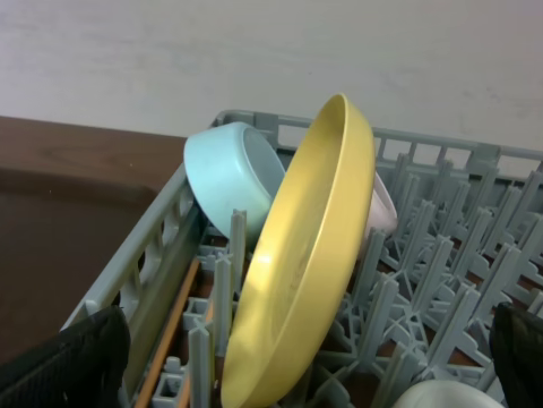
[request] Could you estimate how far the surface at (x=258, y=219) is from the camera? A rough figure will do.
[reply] Roughly 31 centimeters.
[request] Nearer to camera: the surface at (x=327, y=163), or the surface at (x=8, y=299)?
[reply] The surface at (x=327, y=163) is the nearer one.
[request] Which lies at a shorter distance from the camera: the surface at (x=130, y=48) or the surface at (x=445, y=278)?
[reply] That would be the surface at (x=445, y=278).
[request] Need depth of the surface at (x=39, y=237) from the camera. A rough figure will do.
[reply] It's roughly 38 centimeters from the lens.
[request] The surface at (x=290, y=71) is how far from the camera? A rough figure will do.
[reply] Its depth is about 55 centimeters.
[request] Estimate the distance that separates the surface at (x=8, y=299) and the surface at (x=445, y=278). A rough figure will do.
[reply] Roughly 39 centimeters.
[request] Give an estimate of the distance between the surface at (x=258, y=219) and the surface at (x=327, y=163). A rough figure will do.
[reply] They're about 8 centimeters apart.
